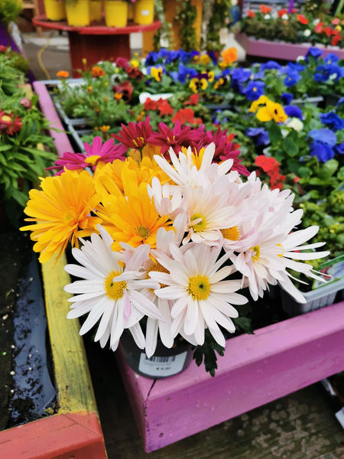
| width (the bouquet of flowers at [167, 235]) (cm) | 35 |
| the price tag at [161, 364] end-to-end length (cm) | 7 |
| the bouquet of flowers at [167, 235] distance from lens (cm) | 55 |
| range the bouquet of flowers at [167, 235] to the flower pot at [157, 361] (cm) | 25 |
